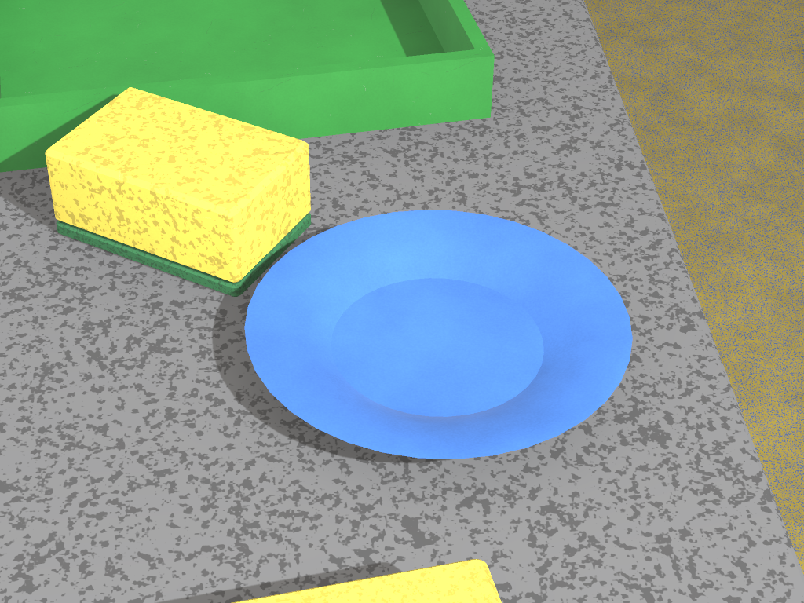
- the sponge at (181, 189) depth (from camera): 0.558 meters.
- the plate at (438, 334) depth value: 0.552 meters.
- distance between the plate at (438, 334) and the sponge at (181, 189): 0.110 meters.
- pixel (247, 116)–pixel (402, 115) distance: 0.070 meters.
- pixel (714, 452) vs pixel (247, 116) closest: Pixel (714, 452).
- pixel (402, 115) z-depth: 0.666 meters.
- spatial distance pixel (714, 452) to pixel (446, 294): 0.121 meters.
